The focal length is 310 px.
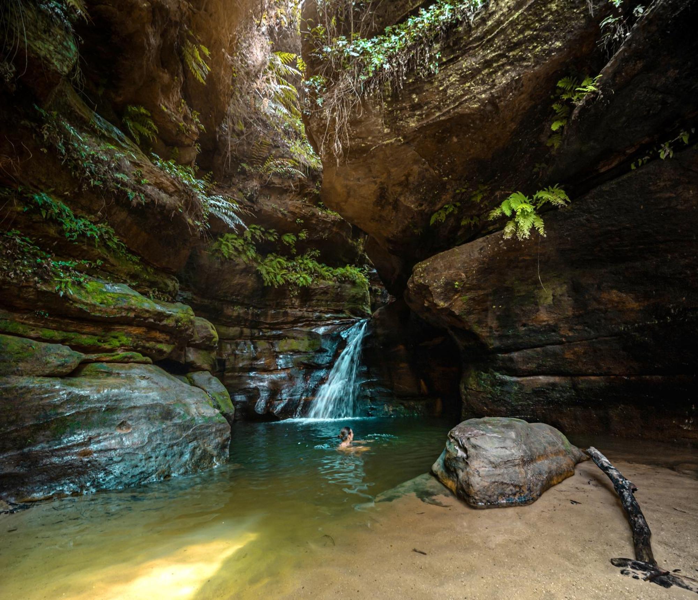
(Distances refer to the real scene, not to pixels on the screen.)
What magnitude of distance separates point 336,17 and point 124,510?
30.4 ft

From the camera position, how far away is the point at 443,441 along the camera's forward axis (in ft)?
19.1

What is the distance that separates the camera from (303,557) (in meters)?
2.21

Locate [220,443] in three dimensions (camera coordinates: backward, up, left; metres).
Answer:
(-5.04, -2.37, 2.13)

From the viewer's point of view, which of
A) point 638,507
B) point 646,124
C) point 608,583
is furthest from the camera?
point 646,124

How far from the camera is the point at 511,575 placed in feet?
6.30

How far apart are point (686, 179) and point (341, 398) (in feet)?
30.3

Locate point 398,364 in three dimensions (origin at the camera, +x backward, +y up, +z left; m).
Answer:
(-10.22, -2.16, -1.66)

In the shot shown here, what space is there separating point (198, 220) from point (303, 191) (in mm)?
5538

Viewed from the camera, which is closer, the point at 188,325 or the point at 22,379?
the point at 22,379

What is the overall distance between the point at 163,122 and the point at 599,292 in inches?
376

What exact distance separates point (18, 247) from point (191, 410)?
3.35m

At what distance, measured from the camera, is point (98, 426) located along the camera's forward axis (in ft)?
13.0

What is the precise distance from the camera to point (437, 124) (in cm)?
603

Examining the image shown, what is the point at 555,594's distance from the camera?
5.70 ft

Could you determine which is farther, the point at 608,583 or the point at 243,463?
the point at 243,463

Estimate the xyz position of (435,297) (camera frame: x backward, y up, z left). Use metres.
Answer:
(-6.64, 0.05, -1.88)

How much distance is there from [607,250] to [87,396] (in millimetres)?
8181

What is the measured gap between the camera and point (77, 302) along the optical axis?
4641 mm

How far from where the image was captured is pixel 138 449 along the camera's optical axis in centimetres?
409

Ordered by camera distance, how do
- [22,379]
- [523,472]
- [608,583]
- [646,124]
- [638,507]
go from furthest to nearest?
1. [646,124]
2. [22,379]
3. [523,472]
4. [638,507]
5. [608,583]

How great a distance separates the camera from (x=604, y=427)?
5141 millimetres

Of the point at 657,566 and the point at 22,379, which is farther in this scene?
the point at 22,379
